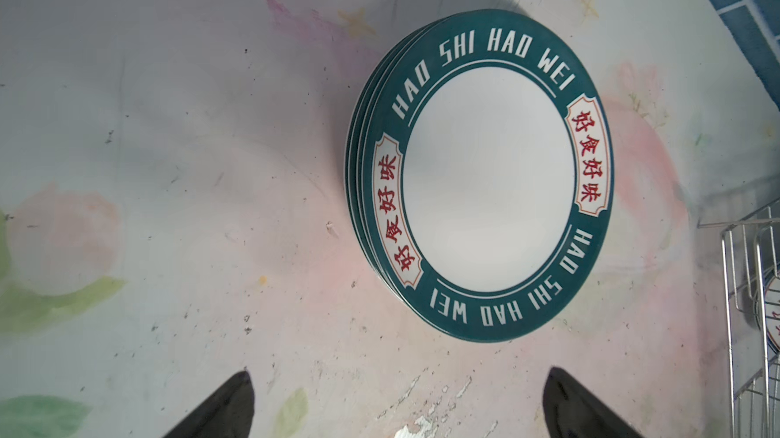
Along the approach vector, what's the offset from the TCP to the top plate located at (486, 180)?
4.8 in
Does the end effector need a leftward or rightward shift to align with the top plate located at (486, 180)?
right
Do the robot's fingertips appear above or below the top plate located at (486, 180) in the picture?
below
